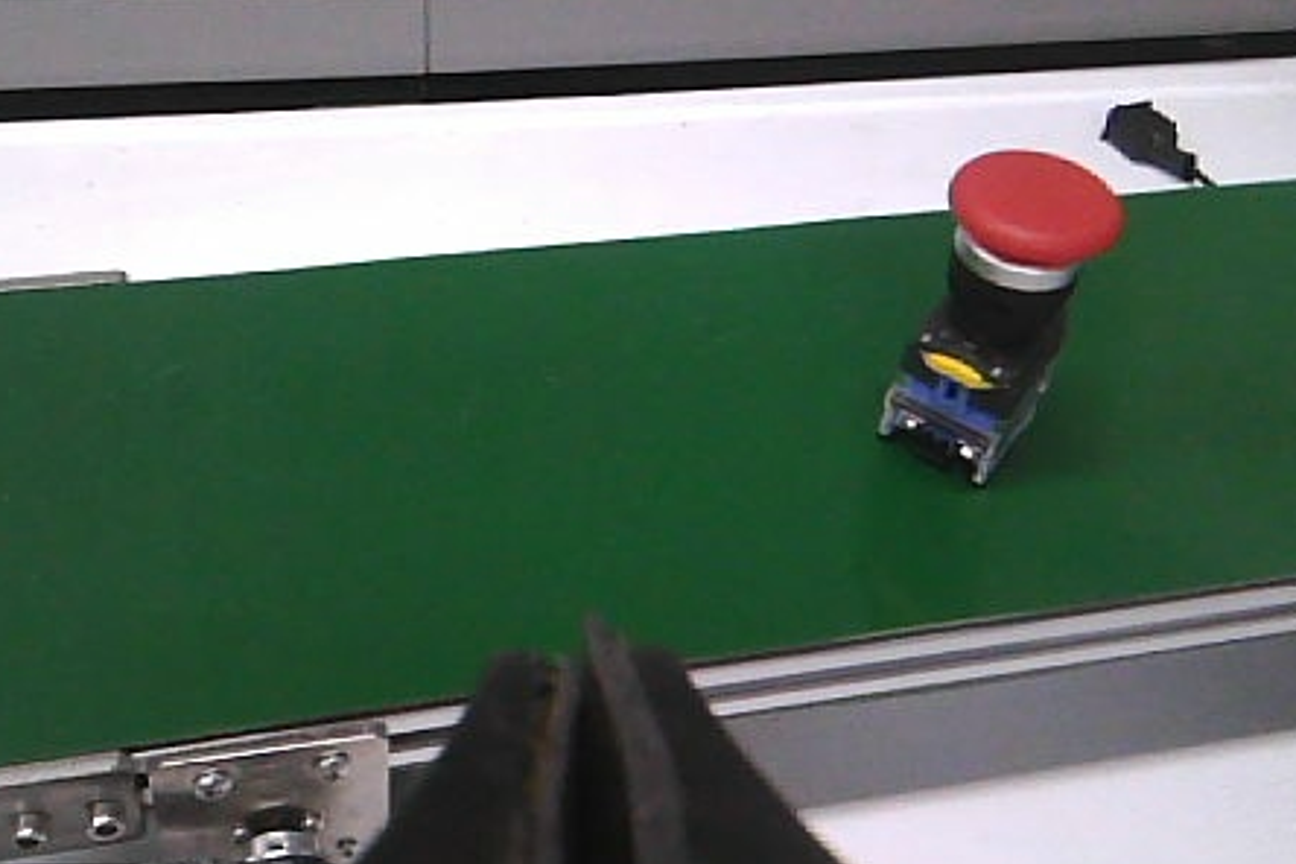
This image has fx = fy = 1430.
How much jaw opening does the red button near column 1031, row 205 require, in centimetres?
4 cm
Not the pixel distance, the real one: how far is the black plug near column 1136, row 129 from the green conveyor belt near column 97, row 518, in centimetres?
46 cm
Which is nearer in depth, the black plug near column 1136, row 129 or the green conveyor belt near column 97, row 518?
the green conveyor belt
